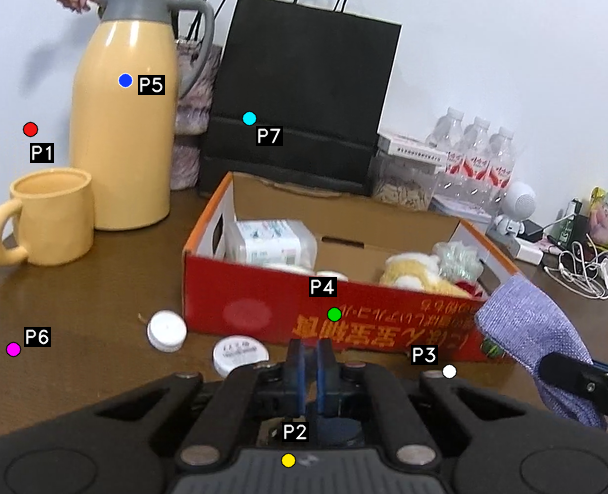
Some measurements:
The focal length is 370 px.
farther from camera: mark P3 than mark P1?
no
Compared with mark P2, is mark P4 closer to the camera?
no
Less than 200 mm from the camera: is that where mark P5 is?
no
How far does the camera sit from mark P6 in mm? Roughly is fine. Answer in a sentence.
Judging by eye, mark P6 is 204 mm from the camera.
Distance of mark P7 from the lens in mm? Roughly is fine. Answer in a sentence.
Mark P7 lies at roughly 518 mm from the camera.
